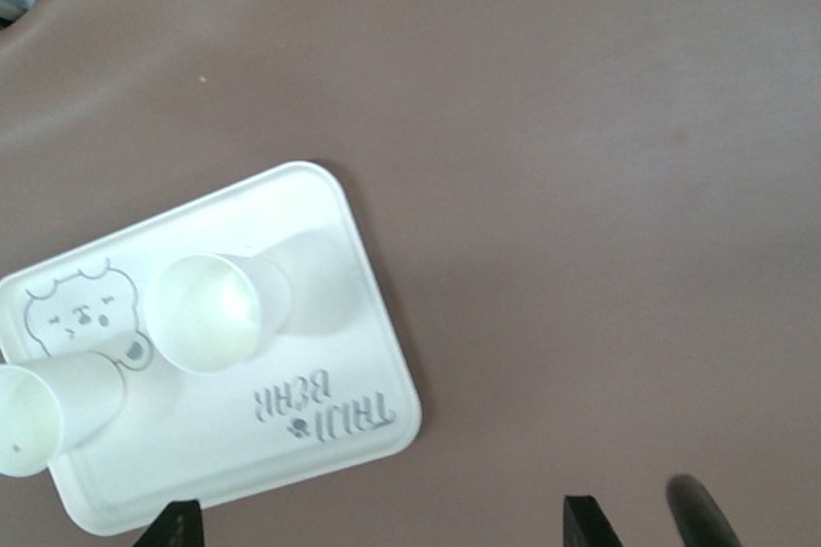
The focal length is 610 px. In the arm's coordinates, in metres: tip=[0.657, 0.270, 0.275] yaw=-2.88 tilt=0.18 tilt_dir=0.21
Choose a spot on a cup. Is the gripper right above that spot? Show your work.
Cup: pixel (29, 412)
Going straight down, the gripper lands at: (473, 327)
Gap right in the image ≈ -0.310 m
Gap up in the image ≈ -0.055 m
Image right, in the arm's axes = (cos(yaw), sin(yaw)) = (cos(-2.88), sin(-2.88)) = (-0.966, -0.259)
Image up, in the arm's axes = (-sin(yaw), cos(yaw)) = (0.259, -0.966)
Move = gap right * image right + gap up * image up = -0.310 * (-0.966, -0.259) + (-0.055) * (0.259, -0.966) = (0.285, 0.133) m
Target = tip + move = (0.657, 0.270) + (0.285, 0.133) = (0.942, 0.403) m
Length of the move = sqrt(0.285^2 + 0.133^2) = 0.315 m
Lined up (within 0.02 m)? 0.315 >= 0.02, so no
